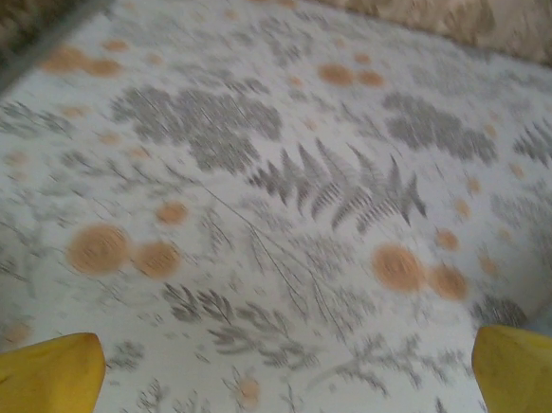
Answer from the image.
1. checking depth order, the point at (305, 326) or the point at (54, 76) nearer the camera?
point at (305, 326)
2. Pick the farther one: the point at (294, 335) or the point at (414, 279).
point at (414, 279)
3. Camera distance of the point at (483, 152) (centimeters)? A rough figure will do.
38
